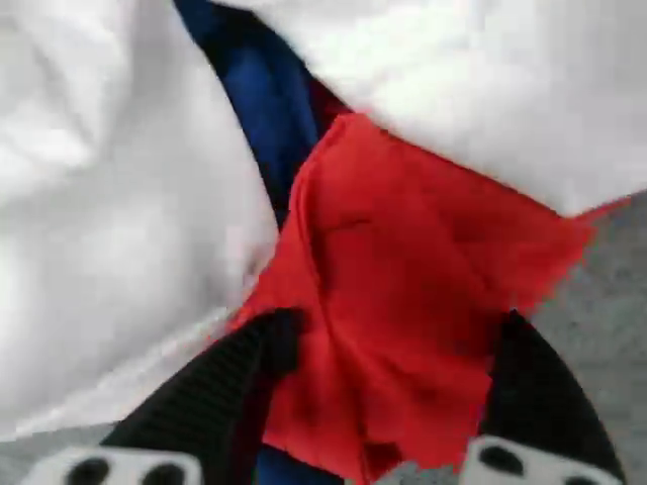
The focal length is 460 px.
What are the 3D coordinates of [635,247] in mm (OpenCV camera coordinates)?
(104, 3, 149)

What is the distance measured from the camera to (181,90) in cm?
12.5

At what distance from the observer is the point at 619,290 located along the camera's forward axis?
0.16 meters

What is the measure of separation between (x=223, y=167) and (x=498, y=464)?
9.9 cm

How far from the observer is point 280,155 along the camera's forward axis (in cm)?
12.8

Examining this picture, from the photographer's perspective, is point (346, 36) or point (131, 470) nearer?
point (131, 470)

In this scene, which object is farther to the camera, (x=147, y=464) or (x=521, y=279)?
(x=521, y=279)

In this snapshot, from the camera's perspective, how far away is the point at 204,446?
82 millimetres

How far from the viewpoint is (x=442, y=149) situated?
12.7 centimetres

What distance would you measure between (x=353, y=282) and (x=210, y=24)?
0.258 ft

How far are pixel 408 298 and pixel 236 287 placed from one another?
2.06 inches

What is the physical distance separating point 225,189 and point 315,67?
0.04 meters

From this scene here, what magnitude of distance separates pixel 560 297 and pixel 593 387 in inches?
1.86

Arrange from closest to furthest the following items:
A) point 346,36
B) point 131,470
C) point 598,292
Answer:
point 131,470 < point 346,36 < point 598,292

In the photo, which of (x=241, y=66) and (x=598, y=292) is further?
(x=598, y=292)

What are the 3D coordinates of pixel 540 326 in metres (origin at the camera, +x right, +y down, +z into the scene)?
(0.080, 0.032, 0.163)

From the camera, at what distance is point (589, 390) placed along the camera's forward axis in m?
0.18

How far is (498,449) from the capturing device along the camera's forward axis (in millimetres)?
74

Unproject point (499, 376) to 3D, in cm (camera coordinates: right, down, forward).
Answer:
(4.0, 3.0, 9.9)

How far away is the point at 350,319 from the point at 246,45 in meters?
0.08

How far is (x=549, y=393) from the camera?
0.09m

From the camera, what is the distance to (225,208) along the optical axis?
0.14 meters

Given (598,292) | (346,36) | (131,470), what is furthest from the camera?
(598,292)
